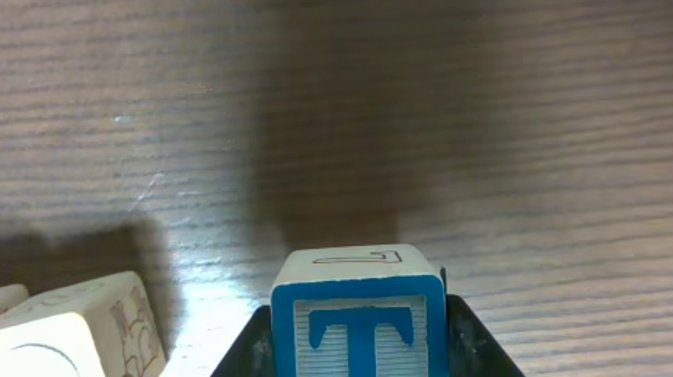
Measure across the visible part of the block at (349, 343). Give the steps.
True size ≈ 2.9 cm
Endpoints: (275, 347), (445, 339)
Size in the image = √((445 - 275)² + (347 - 339)²) = 170 px
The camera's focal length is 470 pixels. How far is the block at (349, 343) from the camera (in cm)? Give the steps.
Distance = focal length · true size / size in the image = 470 · 2.9 / 170 = 8.0 cm
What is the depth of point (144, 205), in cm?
12.6
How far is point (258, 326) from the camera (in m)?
0.083
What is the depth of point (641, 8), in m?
0.127
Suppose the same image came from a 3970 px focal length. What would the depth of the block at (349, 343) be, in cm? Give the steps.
Distance = focal length · true size / size in the image = 3970 · 2.9 / 170 = 67.7 cm
